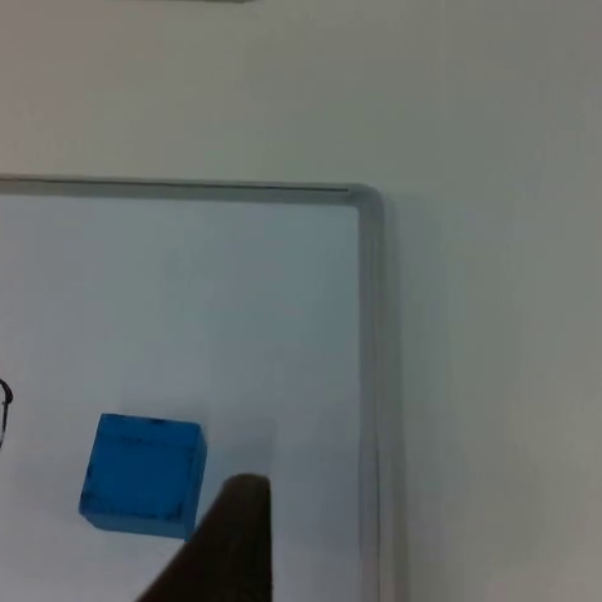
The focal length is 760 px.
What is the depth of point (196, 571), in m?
0.09
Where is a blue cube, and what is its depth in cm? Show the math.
Pixel: (144, 470)
Edges: (136, 534), (150, 418)
Size in pixels = sqrt((150 - 136)^2 + (534 - 418)^2) = 117 px
Physical size ≈ 5.9 cm
Depth = focal length * physical size / size in pixels = 760 * 5.9 / 117 = 38.3 cm
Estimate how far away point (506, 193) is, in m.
0.52
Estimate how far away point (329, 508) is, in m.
0.41
